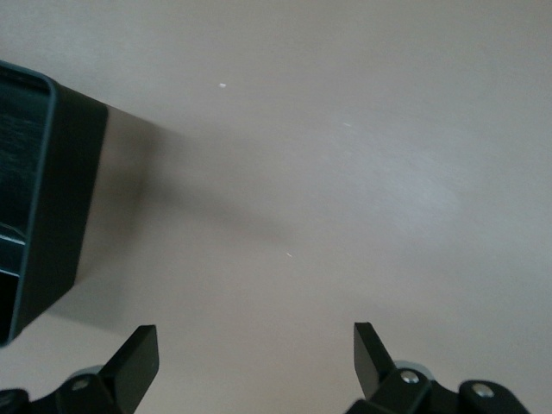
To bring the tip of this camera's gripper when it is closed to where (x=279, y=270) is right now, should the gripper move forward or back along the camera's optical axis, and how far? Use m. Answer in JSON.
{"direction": "forward", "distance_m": 0.216}

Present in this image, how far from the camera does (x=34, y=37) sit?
13.51 inches

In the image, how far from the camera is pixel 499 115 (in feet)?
1.135

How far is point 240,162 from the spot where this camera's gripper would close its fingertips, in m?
0.227

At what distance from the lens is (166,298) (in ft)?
1.275

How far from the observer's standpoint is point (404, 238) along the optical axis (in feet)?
1.214

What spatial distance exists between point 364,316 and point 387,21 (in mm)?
319

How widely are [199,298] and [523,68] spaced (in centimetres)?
42.5

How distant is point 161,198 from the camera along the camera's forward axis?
36.8 centimetres

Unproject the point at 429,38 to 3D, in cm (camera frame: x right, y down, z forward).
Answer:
(15.4, -17.2, 33.5)

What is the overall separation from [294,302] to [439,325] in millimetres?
171

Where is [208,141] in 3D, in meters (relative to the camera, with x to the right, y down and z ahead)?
(-0.075, -0.072, 0.357)

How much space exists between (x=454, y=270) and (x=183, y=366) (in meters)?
0.339

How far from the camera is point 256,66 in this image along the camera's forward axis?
0.343 meters

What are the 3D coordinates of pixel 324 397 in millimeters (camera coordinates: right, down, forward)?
(57, 231, 405)

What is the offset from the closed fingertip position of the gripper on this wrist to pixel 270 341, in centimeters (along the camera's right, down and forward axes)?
(0.2, 9.9, 23.1)

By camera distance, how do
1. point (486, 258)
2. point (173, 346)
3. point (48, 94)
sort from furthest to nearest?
point (173, 346) > point (486, 258) > point (48, 94)

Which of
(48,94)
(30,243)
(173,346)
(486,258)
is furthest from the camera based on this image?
(173,346)

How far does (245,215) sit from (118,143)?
0.157 metres

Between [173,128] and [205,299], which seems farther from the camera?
[205,299]

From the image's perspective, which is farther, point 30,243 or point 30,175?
point 30,175

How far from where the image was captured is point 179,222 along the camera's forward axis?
0.373m

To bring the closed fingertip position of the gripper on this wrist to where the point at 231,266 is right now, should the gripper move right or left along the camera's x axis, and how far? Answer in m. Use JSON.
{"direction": "left", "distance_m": 0.042}

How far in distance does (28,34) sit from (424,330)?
0.539 metres

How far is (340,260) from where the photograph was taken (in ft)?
1.233

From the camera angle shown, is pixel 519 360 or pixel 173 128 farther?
pixel 519 360

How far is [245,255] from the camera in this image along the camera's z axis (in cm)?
37.8
